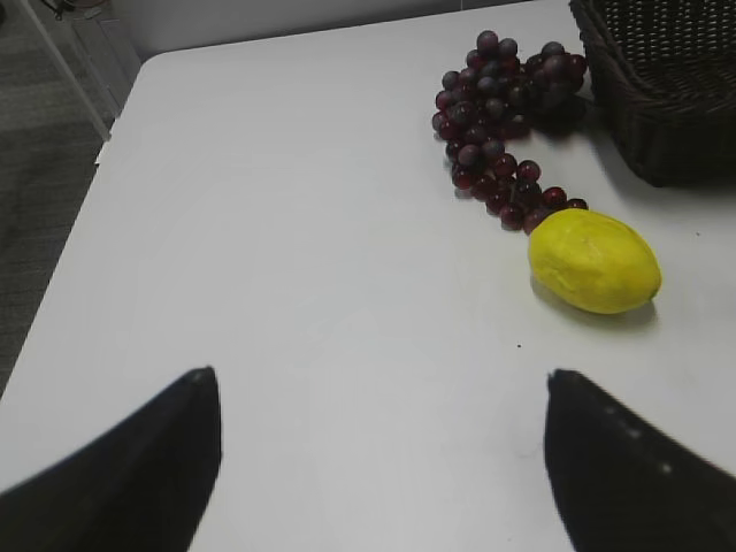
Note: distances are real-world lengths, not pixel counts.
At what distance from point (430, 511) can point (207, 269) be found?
0.244 meters

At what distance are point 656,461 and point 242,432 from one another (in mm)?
311

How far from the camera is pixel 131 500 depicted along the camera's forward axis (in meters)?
0.081

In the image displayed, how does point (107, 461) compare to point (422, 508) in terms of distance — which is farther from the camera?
point (422, 508)

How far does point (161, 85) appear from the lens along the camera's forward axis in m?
0.616

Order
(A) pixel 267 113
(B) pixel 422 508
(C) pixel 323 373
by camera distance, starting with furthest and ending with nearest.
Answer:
(A) pixel 267 113 > (C) pixel 323 373 > (B) pixel 422 508

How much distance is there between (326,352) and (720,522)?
33.1 centimetres

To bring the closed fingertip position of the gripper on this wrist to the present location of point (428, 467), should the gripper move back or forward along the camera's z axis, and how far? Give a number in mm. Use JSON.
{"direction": "forward", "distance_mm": 214}

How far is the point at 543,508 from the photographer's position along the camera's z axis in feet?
1.036

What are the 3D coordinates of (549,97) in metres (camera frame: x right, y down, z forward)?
(0.153, -0.141, 0.490)

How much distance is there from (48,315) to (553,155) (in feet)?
1.404

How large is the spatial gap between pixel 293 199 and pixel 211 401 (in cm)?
38.5

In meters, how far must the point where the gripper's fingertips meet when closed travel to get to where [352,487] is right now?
0.233

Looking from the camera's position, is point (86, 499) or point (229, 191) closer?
point (86, 499)

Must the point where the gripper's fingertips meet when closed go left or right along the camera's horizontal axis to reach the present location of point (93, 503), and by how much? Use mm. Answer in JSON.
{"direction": "left", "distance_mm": 37}

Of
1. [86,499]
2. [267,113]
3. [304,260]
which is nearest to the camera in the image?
[86,499]

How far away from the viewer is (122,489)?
79 mm

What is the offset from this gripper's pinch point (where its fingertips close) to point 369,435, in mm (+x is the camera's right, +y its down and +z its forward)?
(-3, 76, 229)

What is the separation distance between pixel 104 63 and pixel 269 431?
0.543 meters

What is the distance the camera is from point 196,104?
58.9 cm

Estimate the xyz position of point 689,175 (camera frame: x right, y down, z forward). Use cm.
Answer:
(24.6, -6.6, 44.1)

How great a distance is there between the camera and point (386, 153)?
0.517 metres

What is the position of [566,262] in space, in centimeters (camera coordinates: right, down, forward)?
(12.5, 0.2, 36.3)

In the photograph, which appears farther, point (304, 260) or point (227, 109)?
point (227, 109)

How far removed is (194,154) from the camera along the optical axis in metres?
0.537

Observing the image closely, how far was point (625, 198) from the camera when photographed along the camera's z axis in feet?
1.491

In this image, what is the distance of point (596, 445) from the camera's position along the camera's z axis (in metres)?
0.095
